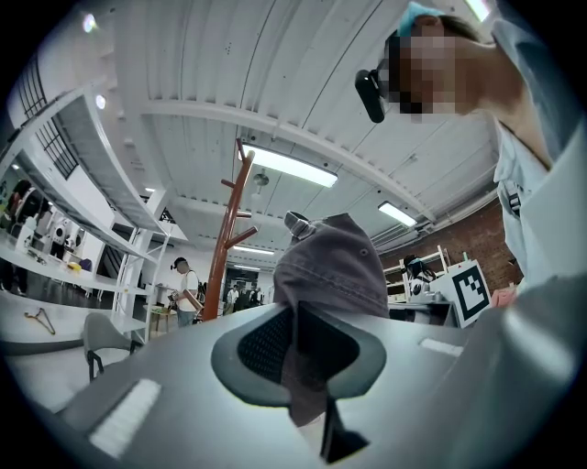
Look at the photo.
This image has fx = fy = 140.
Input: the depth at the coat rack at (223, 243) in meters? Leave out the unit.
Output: 0.33
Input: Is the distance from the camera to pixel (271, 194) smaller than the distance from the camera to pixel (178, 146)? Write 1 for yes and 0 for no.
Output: 0
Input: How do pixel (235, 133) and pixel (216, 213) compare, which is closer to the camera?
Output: pixel (235, 133)
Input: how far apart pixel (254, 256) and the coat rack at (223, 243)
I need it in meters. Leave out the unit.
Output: 4.41
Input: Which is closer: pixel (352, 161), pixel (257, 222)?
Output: pixel (352, 161)
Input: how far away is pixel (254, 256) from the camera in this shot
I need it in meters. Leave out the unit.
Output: 4.52
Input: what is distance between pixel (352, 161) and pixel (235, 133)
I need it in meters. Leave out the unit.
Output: 1.52
